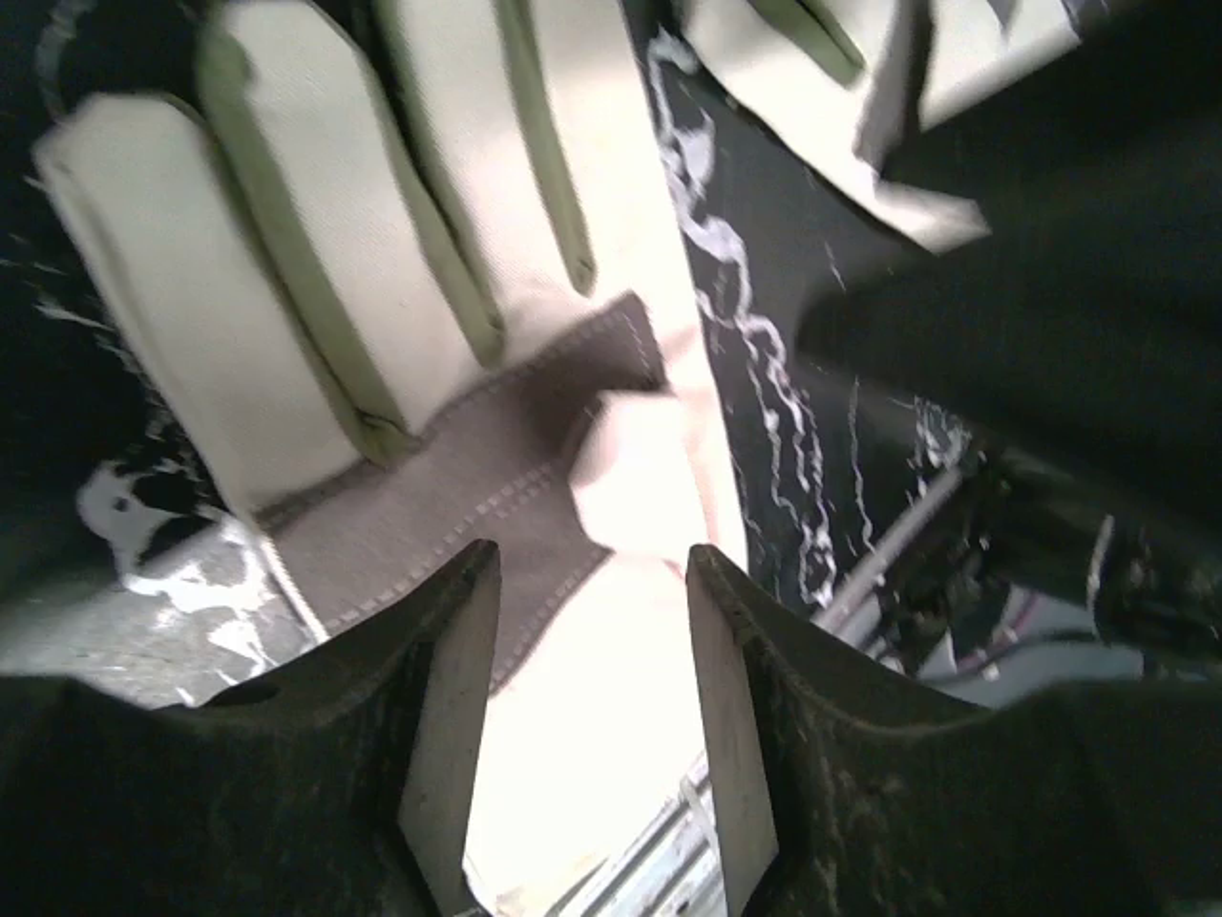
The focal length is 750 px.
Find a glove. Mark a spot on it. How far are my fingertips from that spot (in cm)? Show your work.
Where the fingertips would meet: pixel (592, 559), depth ≈ 14.9 cm
Glove: pixel (392, 310), depth ≈ 15.9 cm
Ahead = object depth − fingertip depth = 15.9 − 14.9 = 1.0 cm
Right of the fingertips ≈ -4.3 cm
Down from the fingertips ≈ -5.1 cm
Total distance = √(ahead² + right² + down²) = √(1.0² + (-4.3)² + (-5.1)²) = 6.7 cm
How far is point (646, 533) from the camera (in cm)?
20.0
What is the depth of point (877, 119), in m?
0.265
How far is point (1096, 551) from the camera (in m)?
0.353
